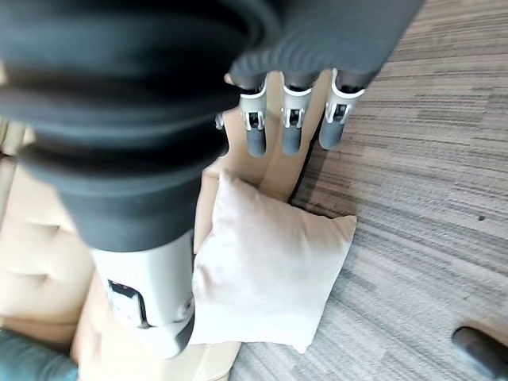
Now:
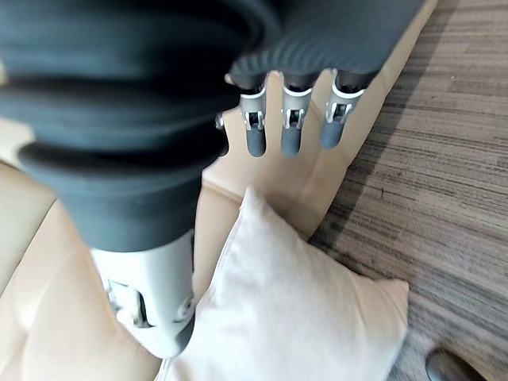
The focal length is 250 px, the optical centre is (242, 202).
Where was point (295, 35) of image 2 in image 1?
on the gripper
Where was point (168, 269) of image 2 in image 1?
on the gripper
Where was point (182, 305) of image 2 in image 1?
on the gripper
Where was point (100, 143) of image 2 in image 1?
on the gripper
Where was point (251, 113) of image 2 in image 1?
on the gripper
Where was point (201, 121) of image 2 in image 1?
on the gripper
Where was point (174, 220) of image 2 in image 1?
on the gripper
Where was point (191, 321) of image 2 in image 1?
on the gripper
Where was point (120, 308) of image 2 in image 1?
on the gripper
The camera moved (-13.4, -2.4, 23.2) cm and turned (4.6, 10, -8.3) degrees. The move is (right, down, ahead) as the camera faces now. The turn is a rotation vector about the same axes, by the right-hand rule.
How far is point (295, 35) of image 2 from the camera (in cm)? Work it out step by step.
In image 1: it moves with the camera, so can't triangulate
Estimated depth ≈ 7.0 cm
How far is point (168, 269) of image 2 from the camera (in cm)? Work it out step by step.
In image 1: it moves with the camera, so can't triangulate
Estimated depth ≈ 7.8 cm
